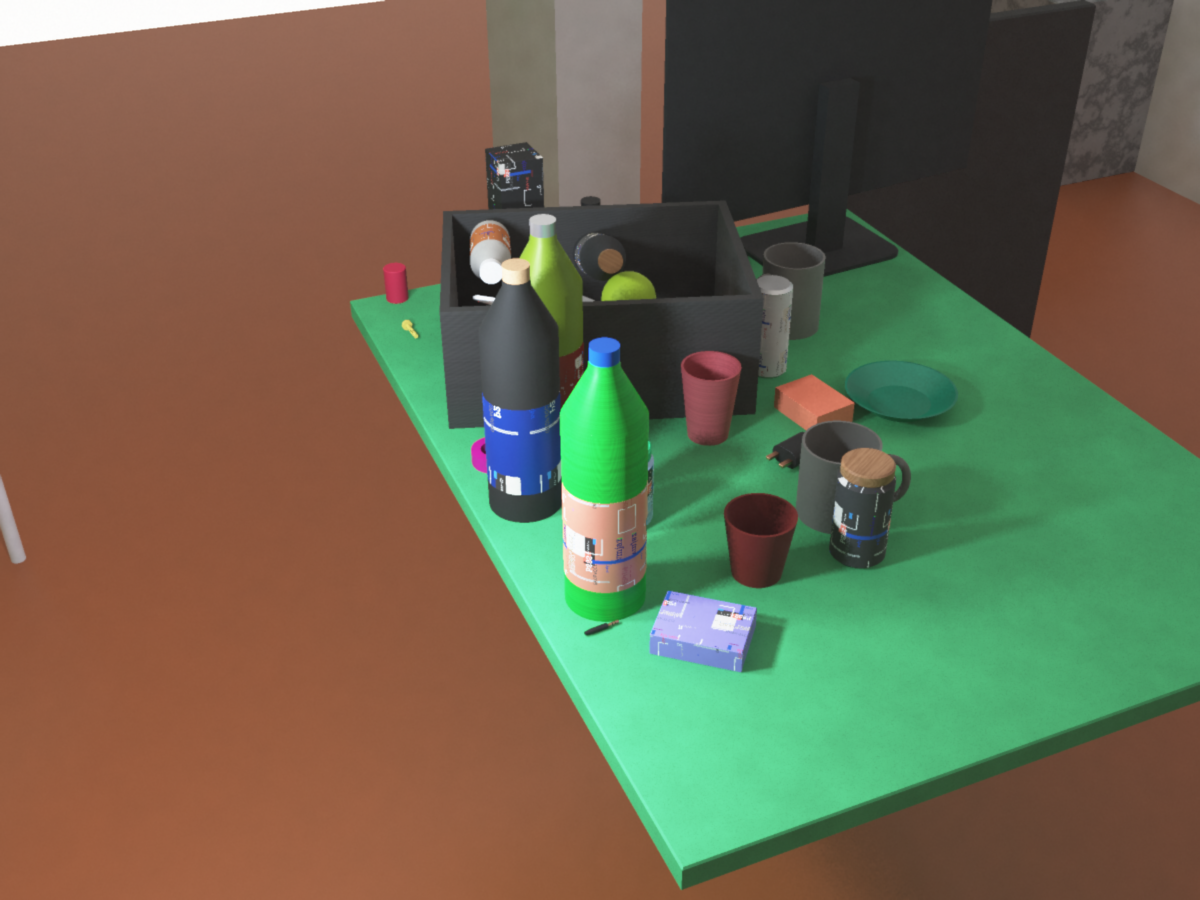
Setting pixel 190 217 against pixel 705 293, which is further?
pixel 190 217

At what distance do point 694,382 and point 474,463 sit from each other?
0.288 m

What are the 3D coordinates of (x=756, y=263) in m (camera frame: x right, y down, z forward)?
(0.248, -0.295, 2.132)

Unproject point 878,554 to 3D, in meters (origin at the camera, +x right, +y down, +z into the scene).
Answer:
(0.307, 0.115, 1.488)

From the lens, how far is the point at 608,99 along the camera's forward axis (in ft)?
12.160

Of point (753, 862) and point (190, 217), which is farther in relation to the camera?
point (190, 217)

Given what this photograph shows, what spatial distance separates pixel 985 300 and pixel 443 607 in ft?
4.743

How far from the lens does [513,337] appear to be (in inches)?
56.72

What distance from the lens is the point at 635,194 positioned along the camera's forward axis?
3.898 metres

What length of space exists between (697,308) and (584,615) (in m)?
0.446

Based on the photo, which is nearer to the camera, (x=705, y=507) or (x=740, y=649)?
(x=740, y=649)

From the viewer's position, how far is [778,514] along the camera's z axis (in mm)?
1482

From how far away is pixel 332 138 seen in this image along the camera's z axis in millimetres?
4539

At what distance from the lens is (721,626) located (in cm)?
138.0

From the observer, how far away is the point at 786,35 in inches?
76.01

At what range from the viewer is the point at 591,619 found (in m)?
1.429

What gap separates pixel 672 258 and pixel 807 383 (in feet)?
1.017
